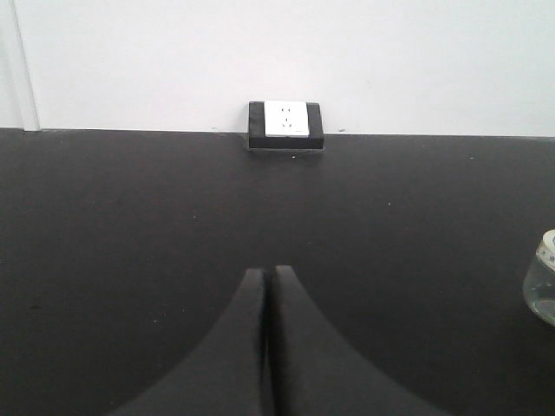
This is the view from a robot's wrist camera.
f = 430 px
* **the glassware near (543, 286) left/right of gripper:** right
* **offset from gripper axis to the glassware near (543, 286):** right by 277 mm and down by 175 mm
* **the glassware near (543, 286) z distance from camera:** 427 mm
